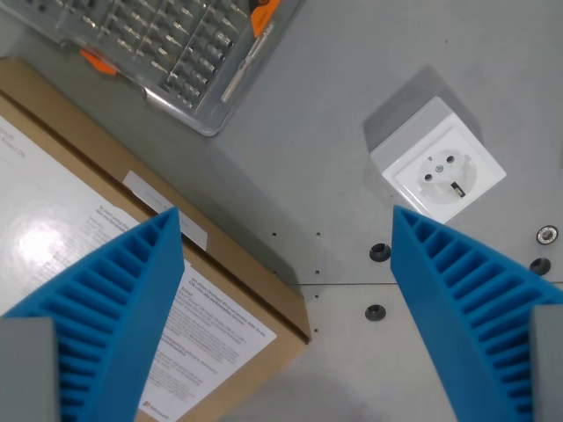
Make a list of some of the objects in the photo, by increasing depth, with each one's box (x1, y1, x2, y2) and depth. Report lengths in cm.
1. cardboard box: [0, 59, 311, 422]; 34.0 cm
2. screwdriver bit set: [0, 0, 303, 136]; 35.9 cm
3. white power socket: [371, 97, 506, 223]; 36.2 cm

